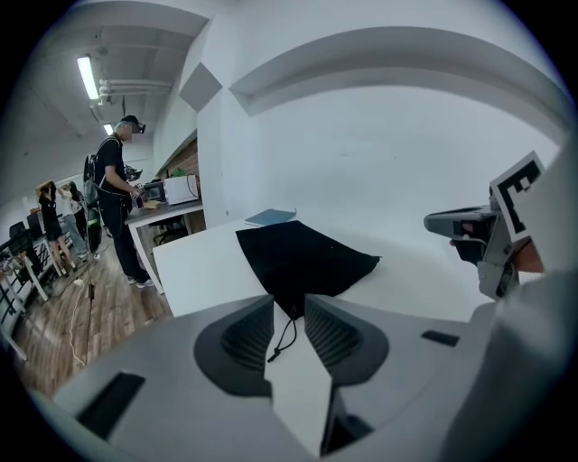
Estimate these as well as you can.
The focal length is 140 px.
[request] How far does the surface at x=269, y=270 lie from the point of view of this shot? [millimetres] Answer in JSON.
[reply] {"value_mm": 261}
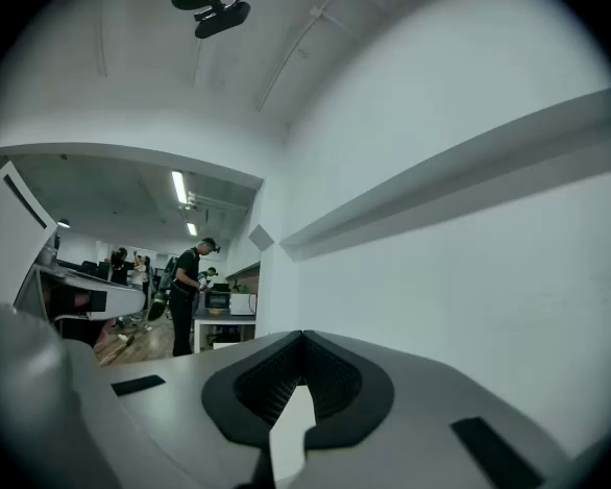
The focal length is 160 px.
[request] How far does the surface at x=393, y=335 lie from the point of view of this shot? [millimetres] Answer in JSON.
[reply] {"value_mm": 520}
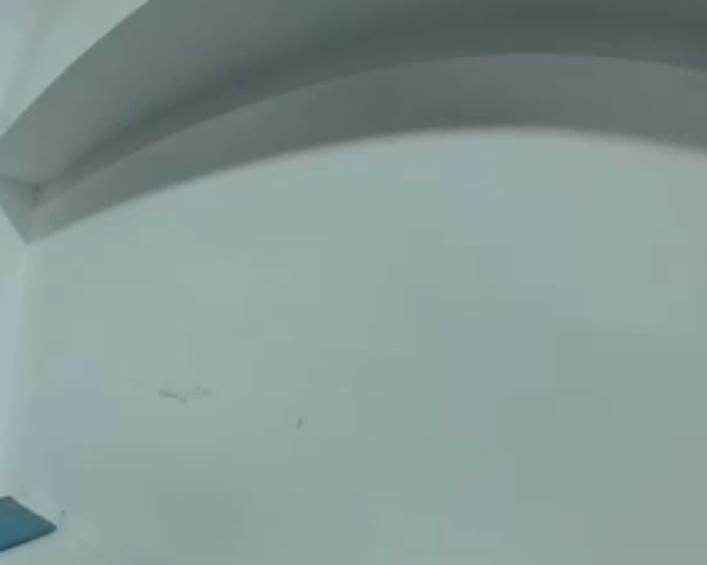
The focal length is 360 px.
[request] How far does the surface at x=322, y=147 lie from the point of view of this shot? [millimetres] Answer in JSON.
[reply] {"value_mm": 406}
